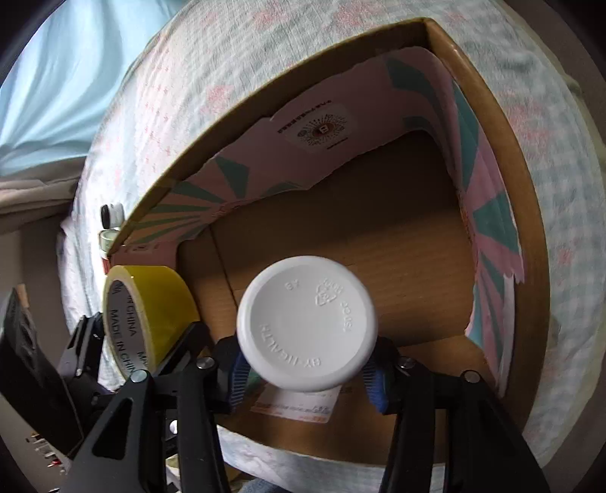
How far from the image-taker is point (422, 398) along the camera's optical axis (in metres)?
0.060

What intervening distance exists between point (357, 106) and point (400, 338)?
0.154 m

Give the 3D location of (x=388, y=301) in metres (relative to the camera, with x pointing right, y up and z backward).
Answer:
(0.063, -0.030, -0.156)

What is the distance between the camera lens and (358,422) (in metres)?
0.107

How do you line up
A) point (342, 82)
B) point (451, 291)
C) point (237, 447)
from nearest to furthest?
1. point (342, 82)
2. point (451, 291)
3. point (237, 447)

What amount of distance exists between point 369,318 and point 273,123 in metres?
0.088

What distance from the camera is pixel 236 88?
0.182 m

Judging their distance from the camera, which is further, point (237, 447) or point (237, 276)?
point (237, 447)

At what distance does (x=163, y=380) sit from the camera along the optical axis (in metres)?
0.074

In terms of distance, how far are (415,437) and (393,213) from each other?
0.131 m

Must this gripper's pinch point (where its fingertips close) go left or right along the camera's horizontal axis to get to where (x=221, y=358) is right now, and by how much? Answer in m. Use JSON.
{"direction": "left", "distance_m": 0.035}

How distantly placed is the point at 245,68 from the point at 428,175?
0.667 feet

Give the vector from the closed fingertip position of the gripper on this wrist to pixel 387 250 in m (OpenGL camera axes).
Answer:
(0.059, 0.043, -0.021)

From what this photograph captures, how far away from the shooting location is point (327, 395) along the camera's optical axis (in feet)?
0.456

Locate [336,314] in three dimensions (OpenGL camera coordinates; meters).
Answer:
(0.014, -0.021, -0.086)

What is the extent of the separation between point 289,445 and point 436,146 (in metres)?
0.211

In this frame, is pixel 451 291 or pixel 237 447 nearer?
pixel 451 291

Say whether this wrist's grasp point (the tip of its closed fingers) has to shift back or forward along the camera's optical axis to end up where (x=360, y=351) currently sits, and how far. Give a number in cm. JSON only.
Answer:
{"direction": "back", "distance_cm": 5.0}

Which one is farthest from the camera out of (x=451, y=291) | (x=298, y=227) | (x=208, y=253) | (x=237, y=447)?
(x=237, y=447)

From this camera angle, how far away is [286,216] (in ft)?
0.605

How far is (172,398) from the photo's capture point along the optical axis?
2.68 inches

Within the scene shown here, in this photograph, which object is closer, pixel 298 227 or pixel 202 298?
pixel 298 227

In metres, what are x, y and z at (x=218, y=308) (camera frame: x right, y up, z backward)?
(-0.091, -0.055, -0.243)

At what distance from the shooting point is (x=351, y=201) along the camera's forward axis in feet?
0.516

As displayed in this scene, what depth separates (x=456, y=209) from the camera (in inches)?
4.78

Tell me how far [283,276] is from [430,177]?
11.5cm

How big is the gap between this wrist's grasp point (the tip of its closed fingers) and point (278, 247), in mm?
81
